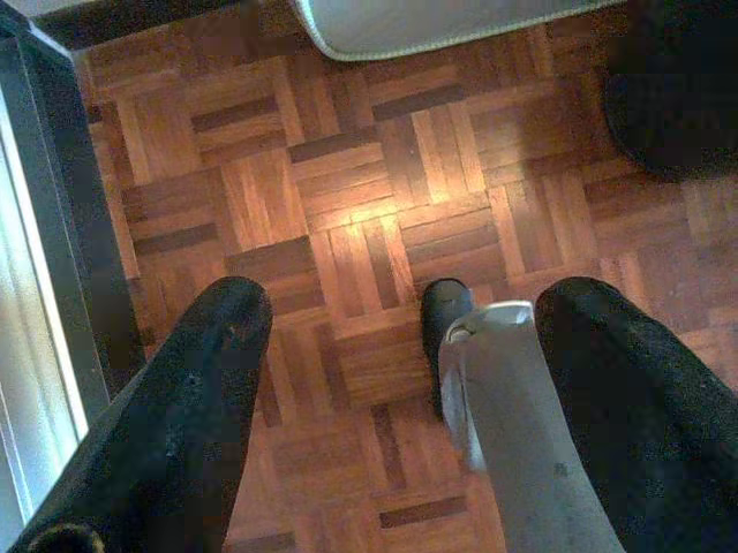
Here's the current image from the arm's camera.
What's the camera's distance to point (379, 219) in centimeters? Digits only.
Answer: 62.4
what is distance of point (67, 153) to the camera
(Unit: centimeters) Digits only.
Answer: 59.9
Estimate the camera's range to point (58, 453). (Unit: centimeters) Digits only.
Answer: 52.9
Is point (205, 42) at less than 100 cm from the camera?
Answer: yes
From the camera's point of view, is point (428, 203) more than 36 cm away?
Answer: yes
How far is point (428, 203) away from point (67, 153) in centimeters? Digits only.
Answer: 47.0
Give the depth of point (188, 257) relative to the camera. (Unit: centimeters) Digits only.
Answer: 63.8
